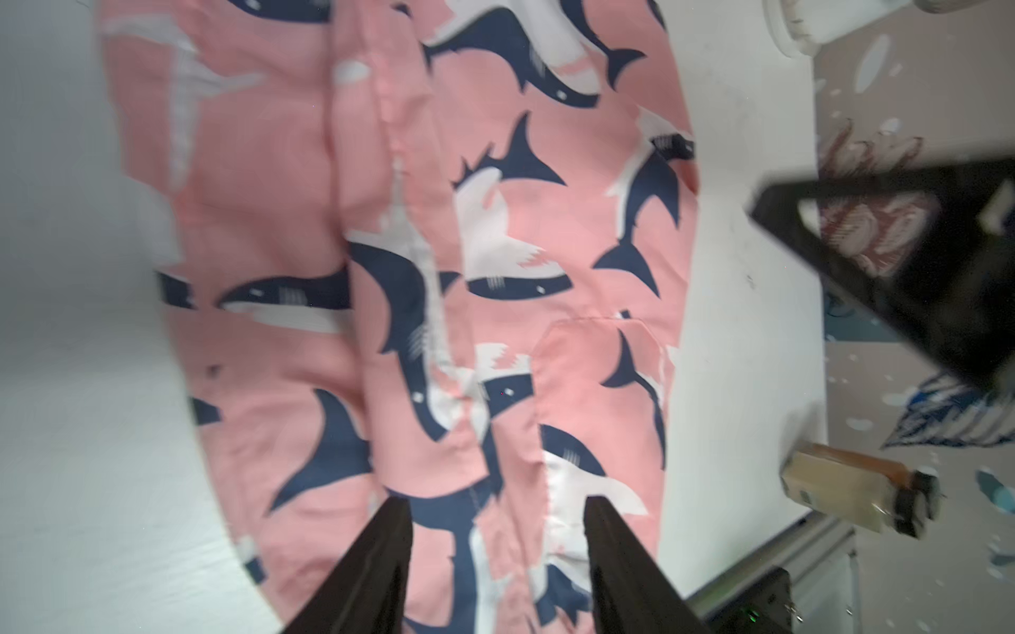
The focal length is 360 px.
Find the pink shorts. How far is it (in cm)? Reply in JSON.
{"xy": [414, 177], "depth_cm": 18.5}
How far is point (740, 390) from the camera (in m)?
0.38
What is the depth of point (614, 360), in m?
0.24
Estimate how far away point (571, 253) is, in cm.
22.9
